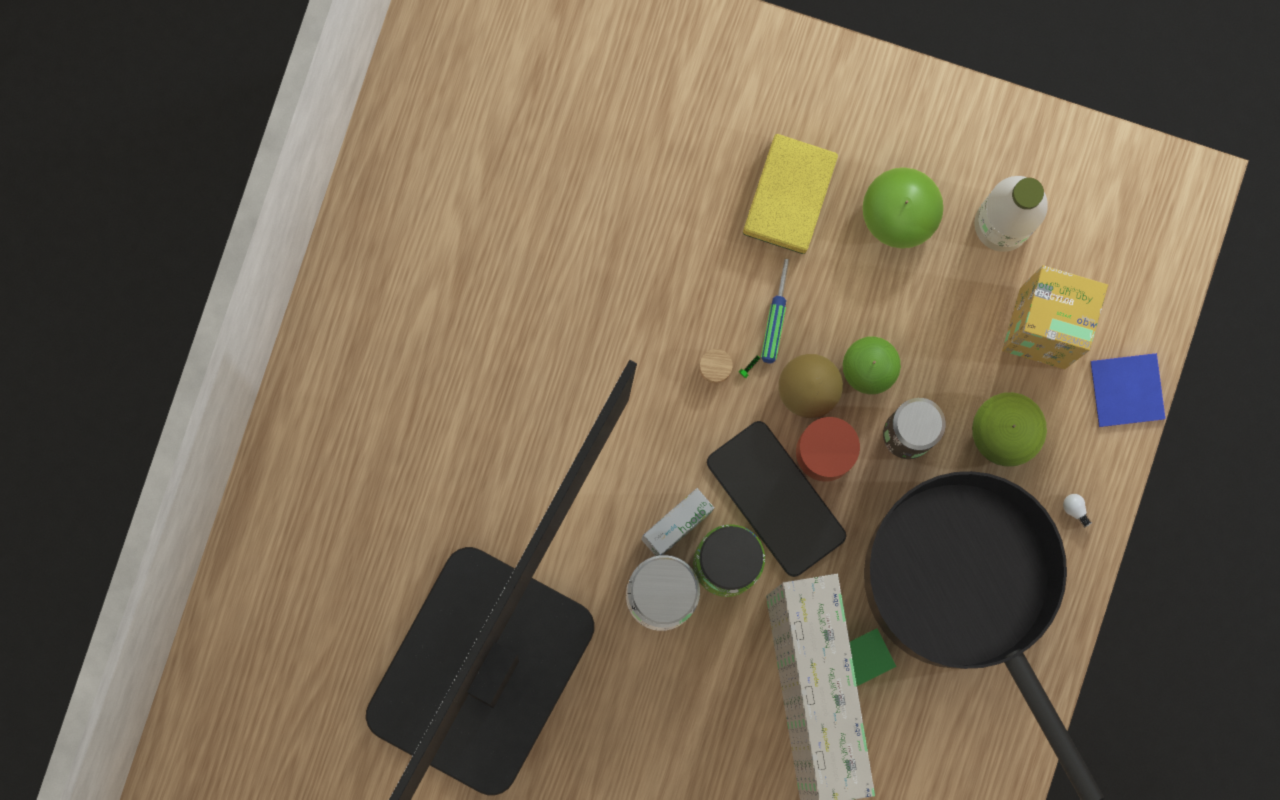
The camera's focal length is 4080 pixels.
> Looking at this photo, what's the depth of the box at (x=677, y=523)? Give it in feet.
13.6 feet
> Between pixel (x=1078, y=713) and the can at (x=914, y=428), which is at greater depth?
pixel (x=1078, y=713)
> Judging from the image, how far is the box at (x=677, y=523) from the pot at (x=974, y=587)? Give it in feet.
1.1 feet
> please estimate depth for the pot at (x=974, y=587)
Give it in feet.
13.9 feet
